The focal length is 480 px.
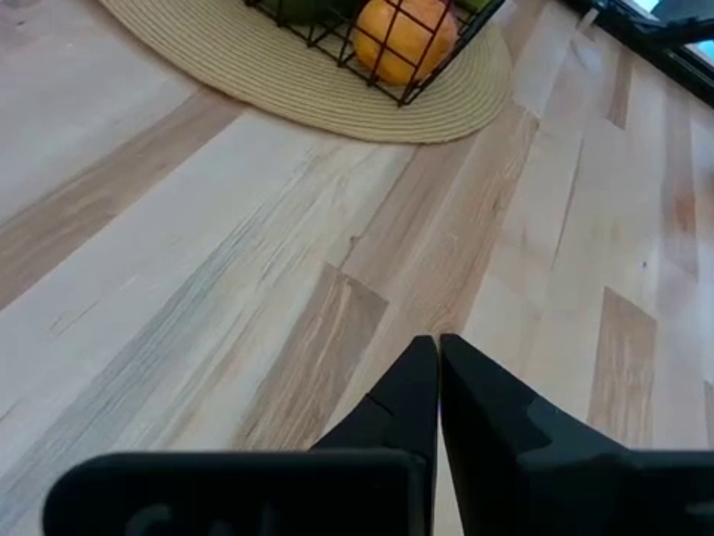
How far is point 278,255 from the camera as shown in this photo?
9.91 inches

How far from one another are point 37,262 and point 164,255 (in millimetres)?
48

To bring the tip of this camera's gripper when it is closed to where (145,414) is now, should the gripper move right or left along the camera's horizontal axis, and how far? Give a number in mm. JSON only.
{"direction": "left", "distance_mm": 100}

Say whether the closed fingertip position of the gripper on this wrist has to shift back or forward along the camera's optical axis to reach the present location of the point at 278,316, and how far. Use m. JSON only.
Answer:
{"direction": "forward", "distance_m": 0.125}

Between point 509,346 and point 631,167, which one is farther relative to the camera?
point 631,167

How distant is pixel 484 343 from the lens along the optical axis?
0.27m

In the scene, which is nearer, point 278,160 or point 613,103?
point 278,160

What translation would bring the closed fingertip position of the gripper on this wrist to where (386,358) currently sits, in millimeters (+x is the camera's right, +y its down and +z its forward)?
(-3, 25, 133)

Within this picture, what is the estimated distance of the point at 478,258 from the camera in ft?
0.99

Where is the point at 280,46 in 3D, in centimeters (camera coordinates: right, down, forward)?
(-5.2, -15.2, 33.6)

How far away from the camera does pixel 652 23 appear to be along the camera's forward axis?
1.941ft

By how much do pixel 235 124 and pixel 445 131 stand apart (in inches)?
6.05

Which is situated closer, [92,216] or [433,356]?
[433,356]

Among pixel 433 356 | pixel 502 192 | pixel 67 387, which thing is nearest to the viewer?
pixel 433 356

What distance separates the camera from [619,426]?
270 mm

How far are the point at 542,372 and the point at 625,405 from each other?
61 millimetres

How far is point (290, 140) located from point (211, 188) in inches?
2.50

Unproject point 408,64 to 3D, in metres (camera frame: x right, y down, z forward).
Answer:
(0.036, -0.140, 0.330)

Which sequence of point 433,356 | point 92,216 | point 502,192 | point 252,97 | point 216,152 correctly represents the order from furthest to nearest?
point 502,192 > point 252,97 > point 216,152 > point 92,216 > point 433,356

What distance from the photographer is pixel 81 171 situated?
0.24 meters

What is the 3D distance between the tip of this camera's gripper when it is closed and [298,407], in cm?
12.1

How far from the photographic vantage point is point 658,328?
0.33 m

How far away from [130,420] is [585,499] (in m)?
0.19

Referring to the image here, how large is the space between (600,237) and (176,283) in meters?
0.30

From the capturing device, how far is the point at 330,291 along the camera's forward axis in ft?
0.82

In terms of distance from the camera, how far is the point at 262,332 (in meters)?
0.23

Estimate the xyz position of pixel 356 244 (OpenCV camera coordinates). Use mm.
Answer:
(0, -13, 273)
